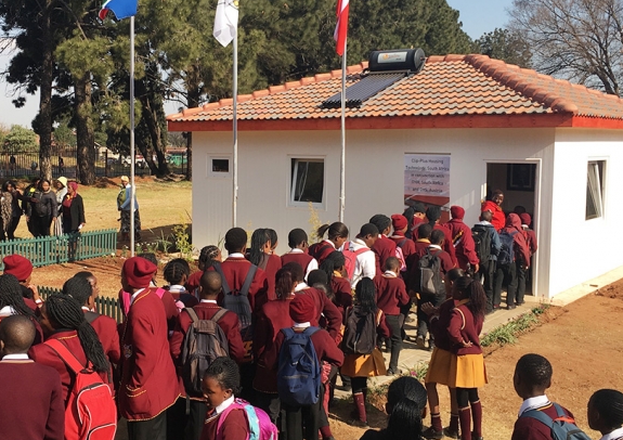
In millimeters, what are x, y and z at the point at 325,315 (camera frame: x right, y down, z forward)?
(113, 794, 5810)

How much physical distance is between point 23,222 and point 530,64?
36.4m

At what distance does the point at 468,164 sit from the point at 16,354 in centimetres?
986

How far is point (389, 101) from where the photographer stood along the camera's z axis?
528 inches

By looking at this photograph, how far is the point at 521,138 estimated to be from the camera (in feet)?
38.8

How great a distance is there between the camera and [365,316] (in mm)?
6348

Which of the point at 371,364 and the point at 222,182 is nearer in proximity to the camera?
the point at 371,364

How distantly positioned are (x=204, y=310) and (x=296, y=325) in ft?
2.25

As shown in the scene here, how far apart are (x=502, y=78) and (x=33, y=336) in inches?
456

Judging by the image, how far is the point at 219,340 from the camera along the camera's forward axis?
4.92m

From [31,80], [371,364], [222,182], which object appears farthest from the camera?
[31,80]

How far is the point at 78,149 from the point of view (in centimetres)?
3367

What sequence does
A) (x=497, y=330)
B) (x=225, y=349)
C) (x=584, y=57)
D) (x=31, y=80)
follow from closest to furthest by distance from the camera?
(x=225, y=349)
(x=497, y=330)
(x=31, y=80)
(x=584, y=57)

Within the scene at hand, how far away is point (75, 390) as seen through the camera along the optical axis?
3.87 metres

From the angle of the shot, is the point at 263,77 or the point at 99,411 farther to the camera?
the point at 263,77

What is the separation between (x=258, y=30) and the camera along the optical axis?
32462mm

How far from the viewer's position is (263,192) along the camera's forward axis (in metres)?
14.4

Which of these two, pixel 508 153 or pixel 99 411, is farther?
pixel 508 153

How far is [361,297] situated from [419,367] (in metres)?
2.30

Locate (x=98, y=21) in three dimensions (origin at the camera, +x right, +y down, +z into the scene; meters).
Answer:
(-9.21, -8.60, 29.26)

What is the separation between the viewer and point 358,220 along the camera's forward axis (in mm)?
13378

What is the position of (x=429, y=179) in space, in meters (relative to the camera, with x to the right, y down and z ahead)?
(2.10, -0.73, 12.66)

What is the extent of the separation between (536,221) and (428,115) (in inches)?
99.4
